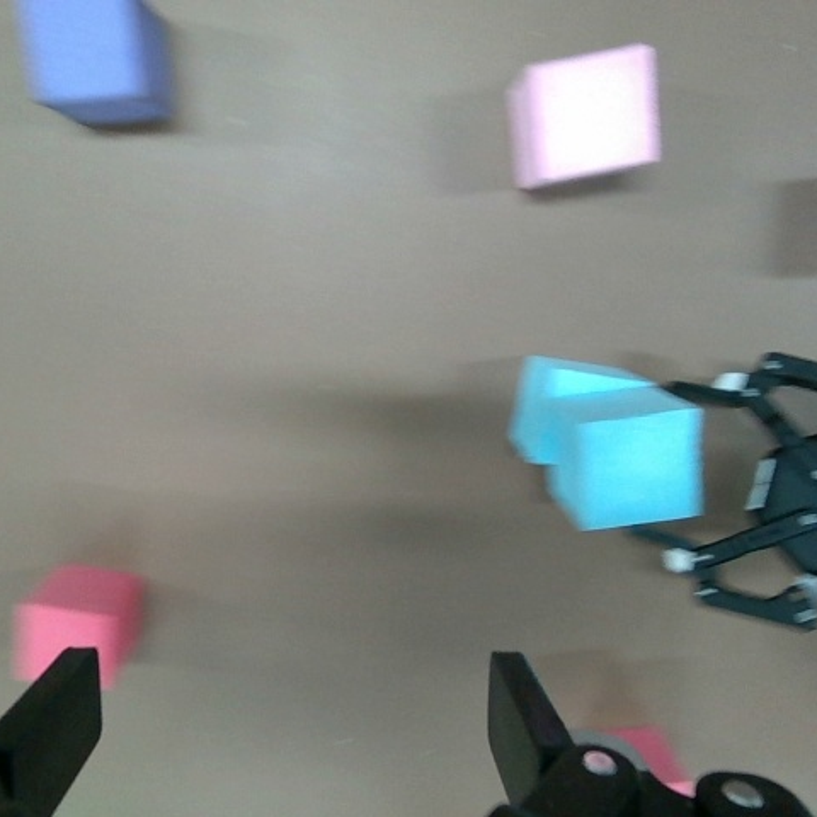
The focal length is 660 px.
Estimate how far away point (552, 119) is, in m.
0.358
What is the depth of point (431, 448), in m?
0.464
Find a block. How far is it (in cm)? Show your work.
Position in the image: (581, 111)
Opposite edges: (573, 56), (596, 174)
Size in pixels = √((596 − 573)² + (174 − 56)²) = 120 px
Physical size ≈ 6.2 cm
Distance from the camera = focal length × physical size ÷ size in pixels = 660 × 6.2 ÷ 120 = 34.1 cm
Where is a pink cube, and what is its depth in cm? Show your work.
Position in the image: (85, 605)
Opposite edges: (16, 619), (140, 631)
Size in pixels = √((140 − 16)² + (631 − 619)²) = 125 px
Physical size ≈ 8.8 cm
Distance from the camera = focal length × physical size ÷ size in pixels = 660 × 8.8 ÷ 125 = 46.5 cm
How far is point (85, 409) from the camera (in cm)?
46.5
